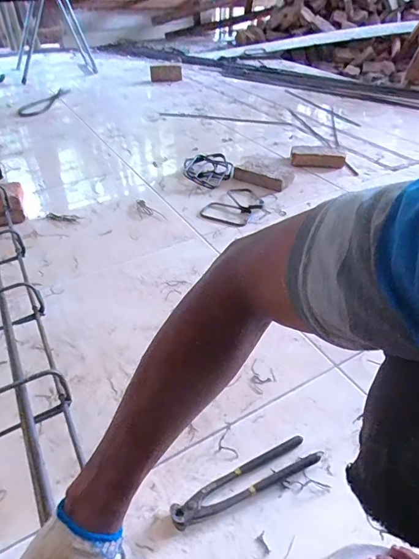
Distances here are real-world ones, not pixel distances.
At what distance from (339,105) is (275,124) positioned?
0.412 metres

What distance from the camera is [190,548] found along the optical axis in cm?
51.6

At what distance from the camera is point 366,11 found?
2195 mm

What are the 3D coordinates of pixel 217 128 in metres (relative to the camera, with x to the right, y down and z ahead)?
(0.030, -0.583, 1.565)

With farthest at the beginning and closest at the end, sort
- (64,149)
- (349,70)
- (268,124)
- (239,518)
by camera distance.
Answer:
1. (349,70)
2. (268,124)
3. (64,149)
4. (239,518)

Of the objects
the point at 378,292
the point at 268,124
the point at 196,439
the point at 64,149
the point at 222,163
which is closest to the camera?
the point at 378,292

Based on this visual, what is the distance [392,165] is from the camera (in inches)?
54.51

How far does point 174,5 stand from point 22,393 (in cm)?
228.7

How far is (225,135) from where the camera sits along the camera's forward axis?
4.959ft

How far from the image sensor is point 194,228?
1075mm

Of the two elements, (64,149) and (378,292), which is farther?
(64,149)

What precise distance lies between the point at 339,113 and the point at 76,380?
1.559m

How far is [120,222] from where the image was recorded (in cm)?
108.4

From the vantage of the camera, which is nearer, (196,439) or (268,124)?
(196,439)

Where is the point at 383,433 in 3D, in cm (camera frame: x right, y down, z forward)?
(8.4, 7.5, 19.7)

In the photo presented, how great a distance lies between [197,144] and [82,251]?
2.212ft

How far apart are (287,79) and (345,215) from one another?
2037 mm

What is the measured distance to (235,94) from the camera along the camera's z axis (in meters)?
1.851

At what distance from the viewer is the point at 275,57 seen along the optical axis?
215.8 cm

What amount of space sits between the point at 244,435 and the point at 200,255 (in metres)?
0.465

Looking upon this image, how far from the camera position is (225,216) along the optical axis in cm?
111.7

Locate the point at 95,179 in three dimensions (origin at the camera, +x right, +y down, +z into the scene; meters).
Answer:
(-0.341, -0.299, 1.216)

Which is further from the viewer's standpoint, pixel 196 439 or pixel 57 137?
pixel 57 137
